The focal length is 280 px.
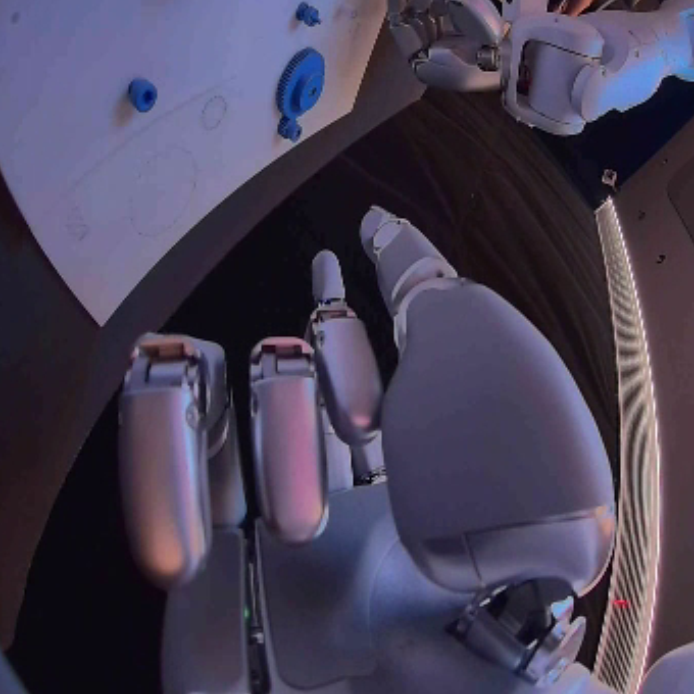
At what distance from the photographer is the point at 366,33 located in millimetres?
246

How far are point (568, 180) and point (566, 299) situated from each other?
1704 mm

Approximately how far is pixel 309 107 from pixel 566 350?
146.8 cm

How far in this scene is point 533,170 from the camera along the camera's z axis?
1567 millimetres

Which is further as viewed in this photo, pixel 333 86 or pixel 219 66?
pixel 333 86

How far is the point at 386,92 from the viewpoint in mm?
437

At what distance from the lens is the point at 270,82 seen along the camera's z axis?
19.6 centimetres

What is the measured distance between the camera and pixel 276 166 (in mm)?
319

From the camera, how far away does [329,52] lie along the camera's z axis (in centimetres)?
22.6

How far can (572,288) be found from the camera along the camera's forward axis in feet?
4.377

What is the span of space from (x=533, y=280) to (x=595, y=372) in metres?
0.715

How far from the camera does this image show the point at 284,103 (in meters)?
0.218

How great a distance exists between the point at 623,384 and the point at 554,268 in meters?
0.948

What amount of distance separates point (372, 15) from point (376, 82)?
15.8 centimetres

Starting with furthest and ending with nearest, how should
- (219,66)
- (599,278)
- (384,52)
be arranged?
(599,278), (384,52), (219,66)

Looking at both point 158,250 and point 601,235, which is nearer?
point 158,250

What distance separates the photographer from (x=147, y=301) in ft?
0.787

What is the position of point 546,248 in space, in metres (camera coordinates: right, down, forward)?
(1.163, -0.461, 1.292)

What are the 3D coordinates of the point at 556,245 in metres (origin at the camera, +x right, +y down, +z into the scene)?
(1.332, -0.512, 1.374)

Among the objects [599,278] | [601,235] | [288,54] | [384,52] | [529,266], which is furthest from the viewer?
[601,235]

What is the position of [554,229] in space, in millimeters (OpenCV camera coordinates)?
(1386, -629, 1433)

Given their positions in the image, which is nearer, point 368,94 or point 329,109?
point 329,109

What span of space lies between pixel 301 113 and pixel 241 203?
11.2cm
